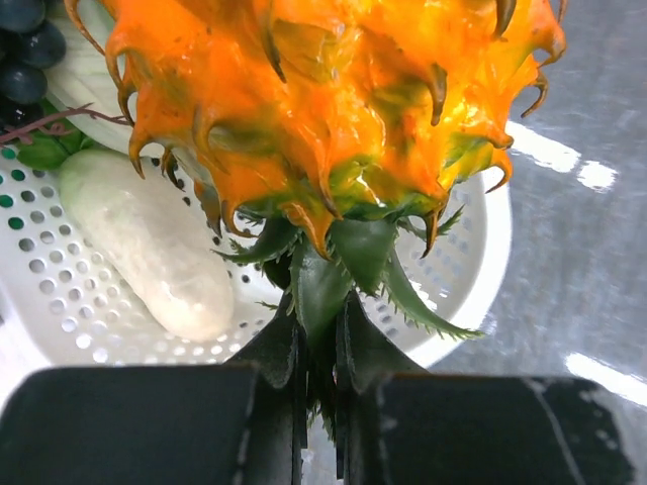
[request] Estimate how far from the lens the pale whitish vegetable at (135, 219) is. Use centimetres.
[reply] 20.5 centimetres
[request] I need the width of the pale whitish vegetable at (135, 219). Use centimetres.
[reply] 5.1 centimetres
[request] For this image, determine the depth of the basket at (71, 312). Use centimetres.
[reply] 21.3 centimetres
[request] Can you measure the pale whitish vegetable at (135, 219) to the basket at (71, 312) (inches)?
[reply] 2.5 inches
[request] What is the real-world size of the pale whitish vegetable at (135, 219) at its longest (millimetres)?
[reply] 126 millimetres
